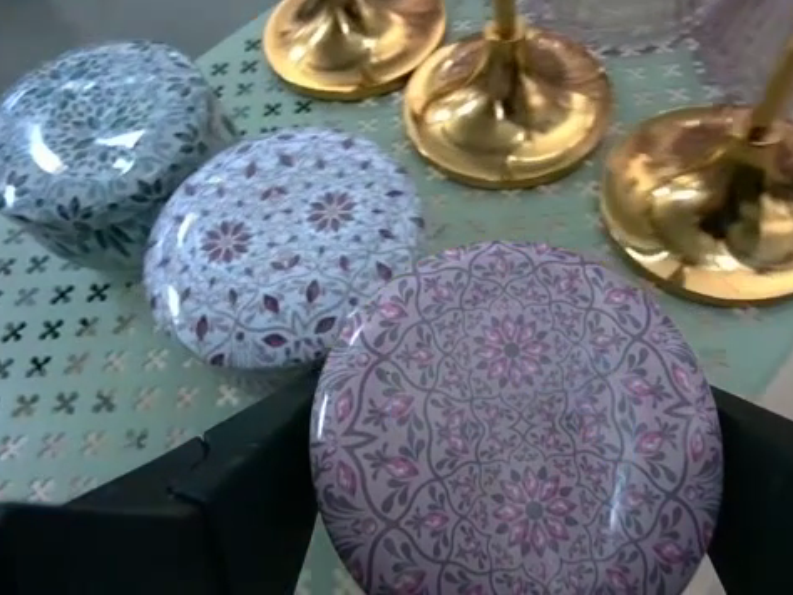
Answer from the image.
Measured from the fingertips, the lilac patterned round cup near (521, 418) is 0.033 m away.
